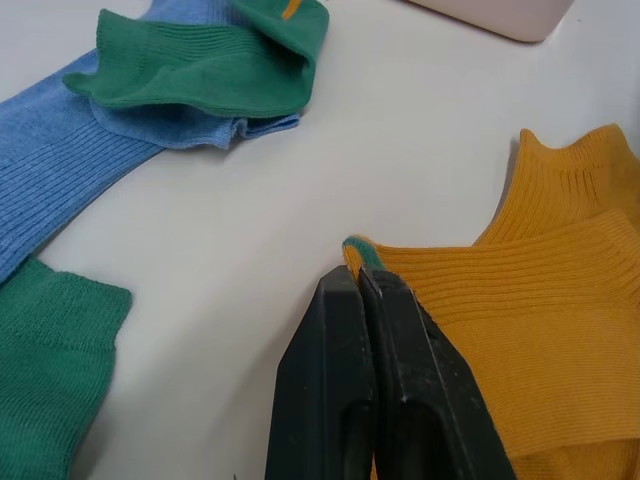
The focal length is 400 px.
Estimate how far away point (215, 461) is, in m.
0.110
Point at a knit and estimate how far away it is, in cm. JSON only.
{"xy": [61, 322], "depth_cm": 12.0}
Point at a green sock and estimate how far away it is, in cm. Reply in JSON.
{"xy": [254, 72], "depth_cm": 19.7}
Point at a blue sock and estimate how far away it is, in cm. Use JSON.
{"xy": [67, 147], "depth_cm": 16.6}
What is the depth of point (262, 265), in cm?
15.1
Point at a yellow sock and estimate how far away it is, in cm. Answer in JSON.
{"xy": [538, 310], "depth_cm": 13.4}
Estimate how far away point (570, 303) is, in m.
0.137
